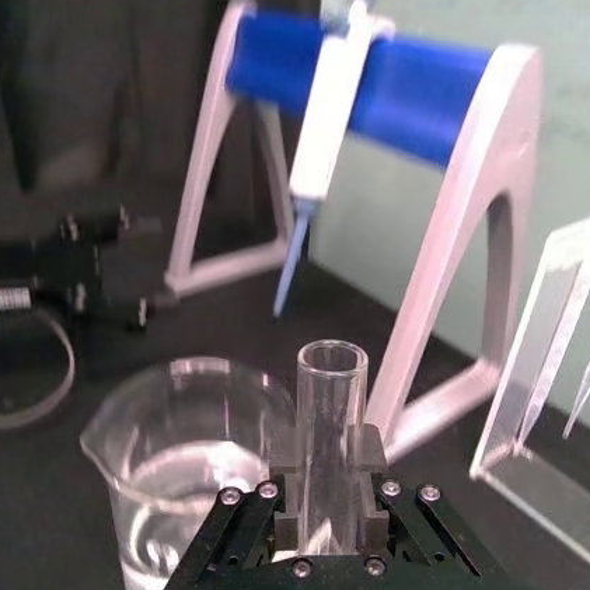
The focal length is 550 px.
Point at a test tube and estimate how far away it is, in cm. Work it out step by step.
Location: (331, 365)
Endpoints: (297, 447), (359, 447)
Apparent size = 359 - 297 = 62 px
True size ≈ 1.6 cm
Depth = focal length * true size / apparent size = 550 * 1.6 / 62 = 14.2 cm
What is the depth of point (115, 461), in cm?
25.9
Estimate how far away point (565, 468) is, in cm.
40.2
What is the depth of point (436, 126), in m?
0.337
